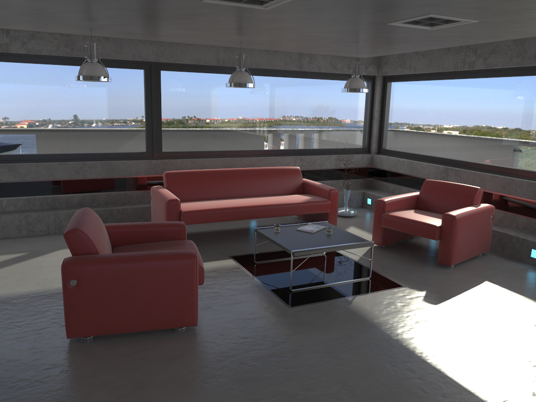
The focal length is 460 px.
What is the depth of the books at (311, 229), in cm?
557.7
